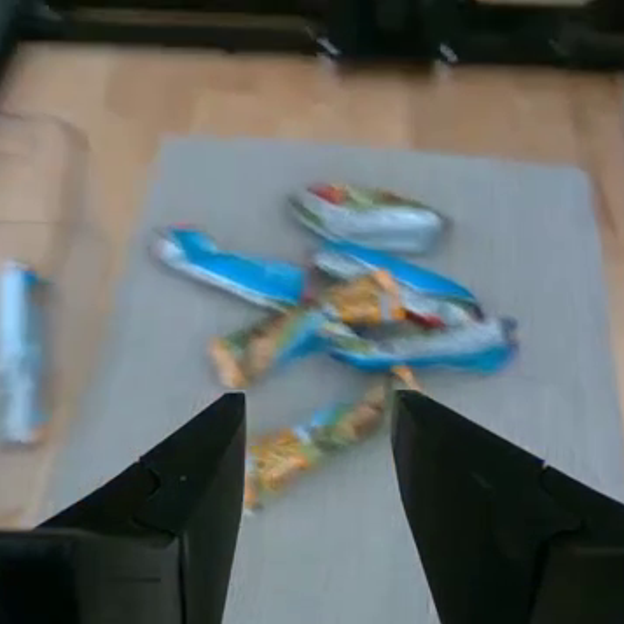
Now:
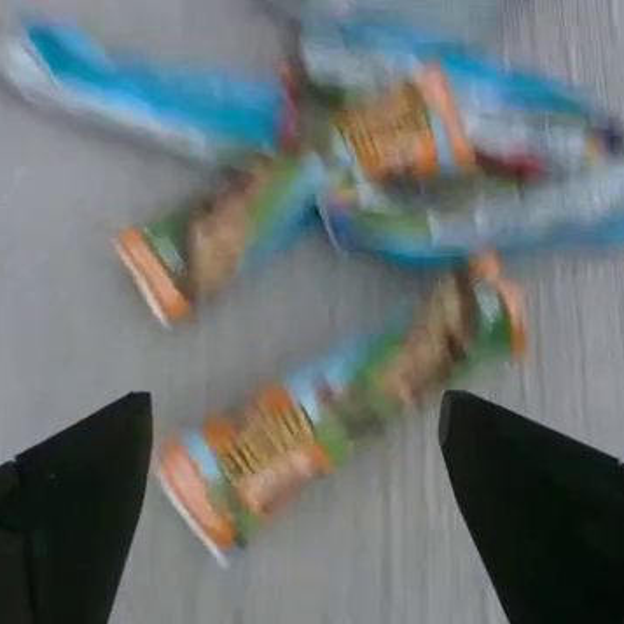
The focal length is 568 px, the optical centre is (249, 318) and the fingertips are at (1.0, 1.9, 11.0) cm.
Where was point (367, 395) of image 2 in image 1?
[333, 432]
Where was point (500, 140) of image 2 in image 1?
[420, 307]
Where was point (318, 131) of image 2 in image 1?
[320, 296]
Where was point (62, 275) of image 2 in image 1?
[178, 361]
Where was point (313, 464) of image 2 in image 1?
[302, 465]
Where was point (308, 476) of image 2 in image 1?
[299, 472]
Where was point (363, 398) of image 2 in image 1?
[331, 433]
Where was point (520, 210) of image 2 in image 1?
[422, 344]
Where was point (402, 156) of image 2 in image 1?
[362, 312]
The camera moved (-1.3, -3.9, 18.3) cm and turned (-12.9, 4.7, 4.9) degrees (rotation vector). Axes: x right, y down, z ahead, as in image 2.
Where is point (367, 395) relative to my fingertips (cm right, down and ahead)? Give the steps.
In image 1: (333, 432)
Lens distortion: small
Without the rotation = (333, 432) rotated by (12.9, -4.7, -4.9) degrees = (288, 297)
Parallax in y = 297 - 395 = -98 px
Pixels from centre = 297 - 318 = -21 px
Depth = (focal length * move down - pixels from centre * move ahead) / parallax = (568 * (-3.9) - (-21) * 18.3) / (-98) = (-2215.2 - (-384.3)) / (-98) = -1830.9 / (-98) = 18.7 cm
Right of the camera = (x - centre x) * depth / focal length = (367 - 249) * 18.7 / 568 = 3.9 cm
Down from the camera = (y - centre y) * depth / focal length = (395 - 318) * 18.7 / 568 = 2.5 cm
From the fingertips = (right, down, depth) - fingertips = (3.9, 2.5, 18.7) - (1.0, 1.9, 11.0) = (2.9, 0.6, 7.7) cm
Is that point where the fingertips would close? no
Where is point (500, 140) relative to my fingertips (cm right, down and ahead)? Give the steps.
In image 1: (420, 307)
Lens distortion: small
Without the rotation = (420, 307) rotated by (12.9, -4.7, -4.9) degrees = (368, 165)
Parallax in x = 368 - 500 = -132 px
Pixels from centre = 368 - 249 = 119 px
Depth = (focal length * move right - pixels from centre * move ahead) / parallax = (568 * (-1.3) - 119 * 18.3) / (-132) = (-738.4 - 2177.7) / (-132) = -2916.1 / (-132) = 22.1 cm
Right of the camera ~ 9.9 cm
Down from the camera ~ -7.0 cm
From the fingertips = (right, down, depth) - fingertips = (9.9, -7.0, 22.1) - (1.0, 1.9, 11.0) = (8.9, -8.9, 11.1) cm
Is that point where the fingertips would close? no
